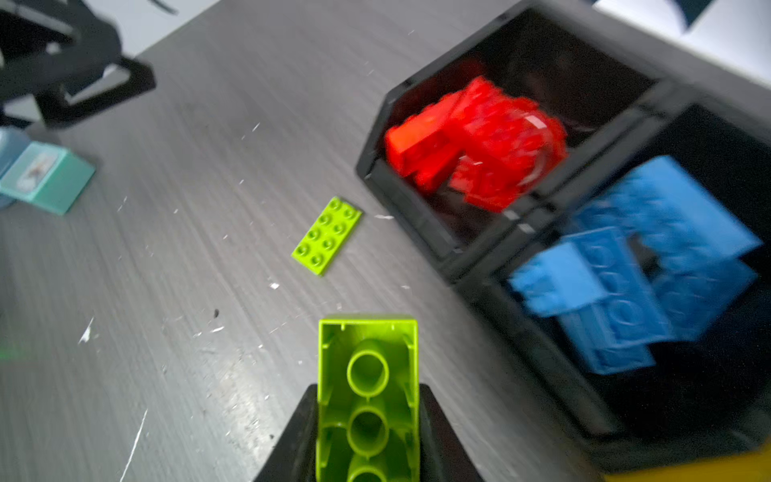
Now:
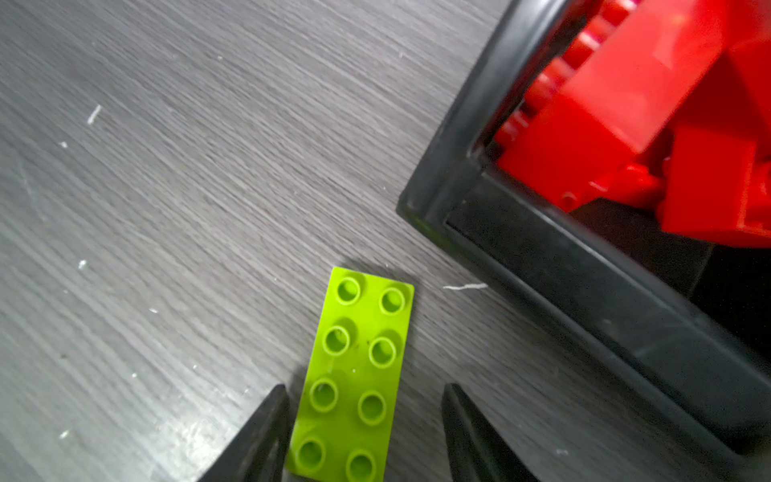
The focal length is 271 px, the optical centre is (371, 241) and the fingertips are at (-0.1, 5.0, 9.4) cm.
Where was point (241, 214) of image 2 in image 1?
[303, 174]
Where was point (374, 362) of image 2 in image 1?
[333, 230]
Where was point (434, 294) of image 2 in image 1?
[371, 218]
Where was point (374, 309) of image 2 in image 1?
[341, 214]
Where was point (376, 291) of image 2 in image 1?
[344, 208]
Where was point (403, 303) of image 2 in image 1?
[352, 215]
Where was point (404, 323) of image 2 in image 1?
[351, 223]
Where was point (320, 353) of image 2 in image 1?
[317, 223]
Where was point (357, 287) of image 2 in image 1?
[338, 203]
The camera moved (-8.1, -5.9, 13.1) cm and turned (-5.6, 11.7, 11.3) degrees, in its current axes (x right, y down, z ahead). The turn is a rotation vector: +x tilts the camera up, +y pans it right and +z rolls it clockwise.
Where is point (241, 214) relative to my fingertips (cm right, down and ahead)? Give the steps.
Same point in image 1: (303, 174)
Lens distortion: small, but non-square pixels can throw off triangulation
Estimated depth ≈ 11.6 cm
Right of the camera = (x − centre x) × depth / focal length = (241 − 371) × 11.6 / 271 = -5.6 cm
Down from the camera = (y − centre y) × depth / focal length = (214 − 241) × 11.6 / 271 = -1.2 cm
Offset = (right, down, depth) − fingertips = (-5.6, -1.2, 11.6) − (-0.1, 5.0, 9.4) = (-5.5, -6.2, 2.2) cm
Between the fingers? no
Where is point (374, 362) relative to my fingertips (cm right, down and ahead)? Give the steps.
Same point in image 1: (333, 230)
Lens distortion: small
With the camera's turn undone = (333, 230) rotated by (5.6, -11.7, -11.3) degrees = (270, 216)
Disparity in y = 216 − 362 = -146 px
Pixels from centre = 216 − 241 = -25 px
Depth = (focal length × move down − pixels from centre × move ahead) / disparity = (271 × (-5.9) − (-25) × 13.1) / (-146) = (-1598.9 − (-327.5)) / (-146) = -1271.4 / (-146) = 8.7 cm
Right of the camera ≈ 0.1 cm
Down from the camera ≈ 3.6 cm
Offset = (right, down, depth) − fingertips = (0.1, 3.6, 8.7) − (-0.1, 5.0, 9.4) = (0.2, -1.4, -0.7) cm
Between the fingers? maybe
